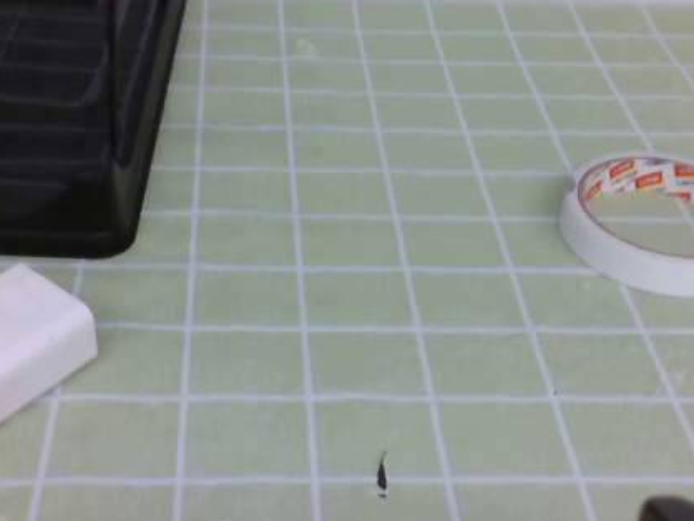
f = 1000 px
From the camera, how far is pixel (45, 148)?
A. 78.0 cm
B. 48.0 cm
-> B
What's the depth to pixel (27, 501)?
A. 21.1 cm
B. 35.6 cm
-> B
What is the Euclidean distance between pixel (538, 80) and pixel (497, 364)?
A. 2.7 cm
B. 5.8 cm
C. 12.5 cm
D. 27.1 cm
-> D
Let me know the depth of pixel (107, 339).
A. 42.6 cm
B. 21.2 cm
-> A
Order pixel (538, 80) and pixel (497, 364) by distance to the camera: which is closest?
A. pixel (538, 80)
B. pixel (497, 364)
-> B
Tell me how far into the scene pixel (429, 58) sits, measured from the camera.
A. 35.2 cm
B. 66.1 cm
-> B
